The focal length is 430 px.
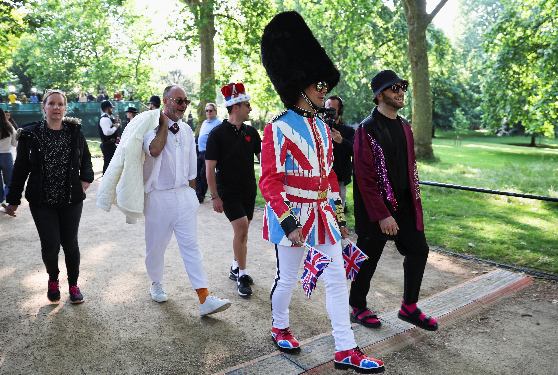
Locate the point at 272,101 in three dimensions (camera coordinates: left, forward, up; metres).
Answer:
(0.40, 27.47, 5.54)

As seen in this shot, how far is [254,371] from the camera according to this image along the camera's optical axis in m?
3.05

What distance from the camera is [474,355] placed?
3.46 meters

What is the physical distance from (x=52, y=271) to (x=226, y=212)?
1831mm

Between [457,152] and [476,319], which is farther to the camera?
[457,152]

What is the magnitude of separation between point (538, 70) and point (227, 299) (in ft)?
56.4

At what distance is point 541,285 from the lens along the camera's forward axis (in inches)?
194

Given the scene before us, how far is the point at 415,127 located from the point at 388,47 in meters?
8.42

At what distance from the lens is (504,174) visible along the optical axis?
1453cm

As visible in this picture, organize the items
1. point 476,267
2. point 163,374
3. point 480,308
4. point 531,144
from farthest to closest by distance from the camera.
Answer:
point 531,144 > point 476,267 > point 480,308 > point 163,374

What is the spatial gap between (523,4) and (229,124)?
17.9 metres

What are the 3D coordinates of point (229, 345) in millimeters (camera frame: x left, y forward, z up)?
(406, 3520, -1300)

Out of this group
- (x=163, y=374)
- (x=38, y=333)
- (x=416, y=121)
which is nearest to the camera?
(x=163, y=374)

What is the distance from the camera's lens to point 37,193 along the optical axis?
13.1 feet

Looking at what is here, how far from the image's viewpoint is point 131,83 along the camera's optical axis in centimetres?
3459

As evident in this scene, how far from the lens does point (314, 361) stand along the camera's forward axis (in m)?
3.24

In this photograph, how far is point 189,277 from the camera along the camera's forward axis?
4.10 meters

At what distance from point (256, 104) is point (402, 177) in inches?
1233

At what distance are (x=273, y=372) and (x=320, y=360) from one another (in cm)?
40

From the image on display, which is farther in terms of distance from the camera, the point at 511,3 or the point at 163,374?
the point at 511,3

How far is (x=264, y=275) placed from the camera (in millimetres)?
5266

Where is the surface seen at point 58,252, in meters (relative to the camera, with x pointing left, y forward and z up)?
(2.12, 4.13, -0.62)
